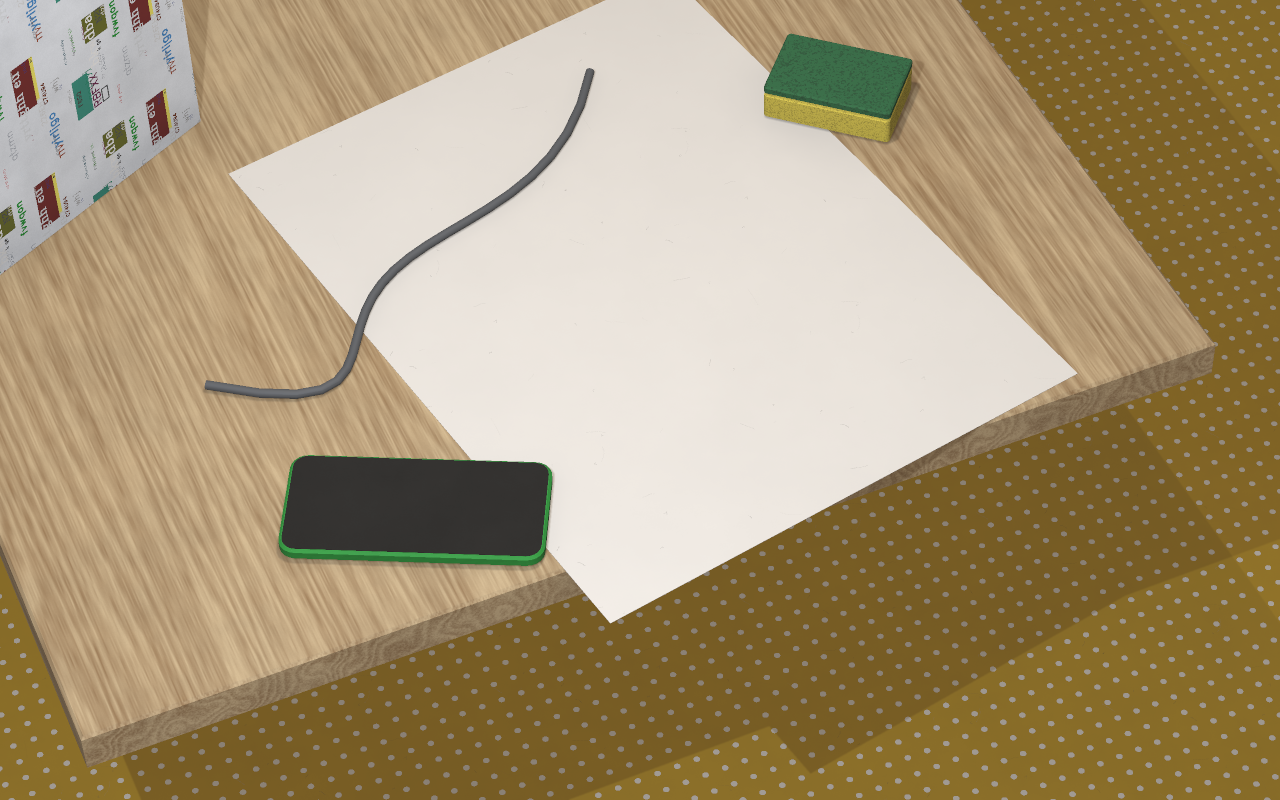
Could you estimate how far point x=23, y=130 is from the camera, in feet? Use a full sentence.
From where the picture was taken, point x=23, y=130 is about 7.4 ft away.
Compute the depth of the phone seen at x=416, y=510 in camera coordinates. Measure in feet. Use a full sentence.
Looking through the camera, the phone seen at x=416, y=510 is about 7.0 ft away.
Say the depth of the sponge seen at x=838, y=87. Measure in feet. Use a full sentence.
The sponge seen at x=838, y=87 is at a depth of 7.7 ft.
Let me know the depth of point x=543, y=613. Measure in feet. Use a full sentence.
Looking through the camera, point x=543, y=613 is about 9.7 ft away.
Does point x=83, y=147 lie farther from the camera than point x=413, y=669? (Y/N)
N
Which one's nearer, point x=87, y=780 or point x=510, y=91? Use a full sentence.
In the depth comparison of point x=87, y=780 and point x=510, y=91, the closer one is point x=510, y=91.
